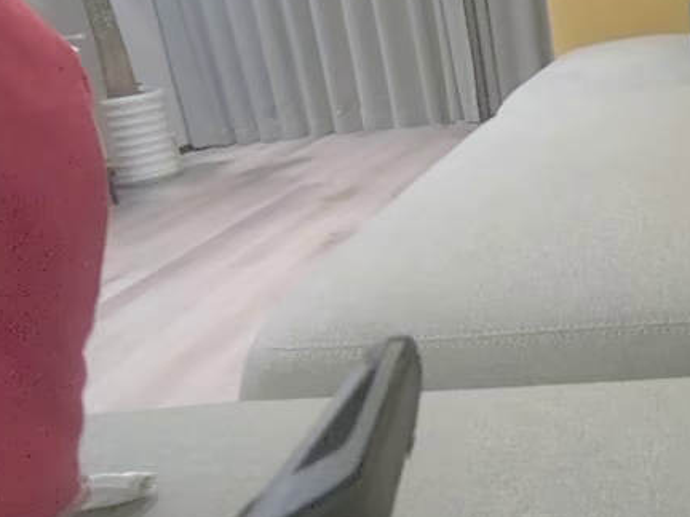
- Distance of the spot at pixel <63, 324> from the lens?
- Somewhere near 0.308 metres.
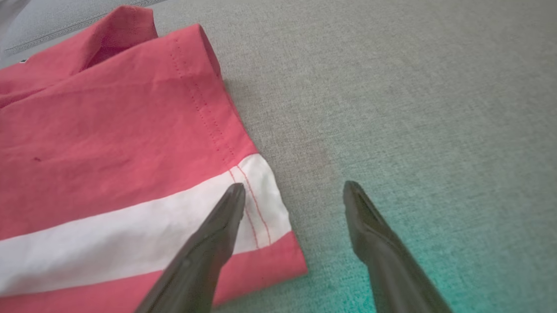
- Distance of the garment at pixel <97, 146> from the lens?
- Somewhere near 0.127 metres.
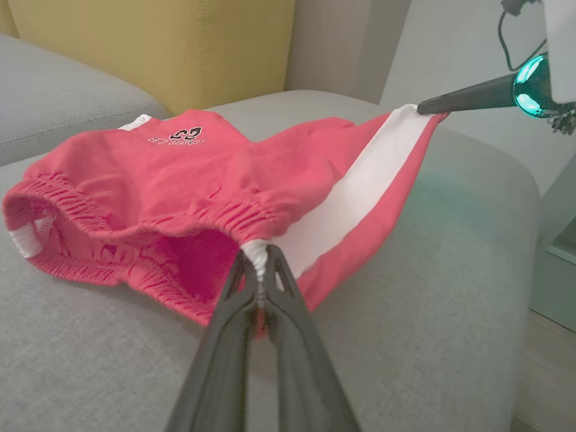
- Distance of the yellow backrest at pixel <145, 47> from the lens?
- Somewhere near 0.617 metres.
